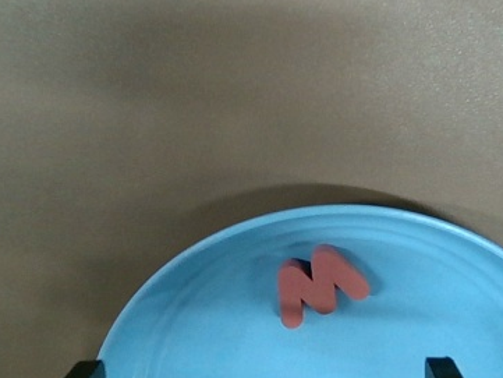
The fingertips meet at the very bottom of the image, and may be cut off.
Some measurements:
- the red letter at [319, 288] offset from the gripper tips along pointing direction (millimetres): 42
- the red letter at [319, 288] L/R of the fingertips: right
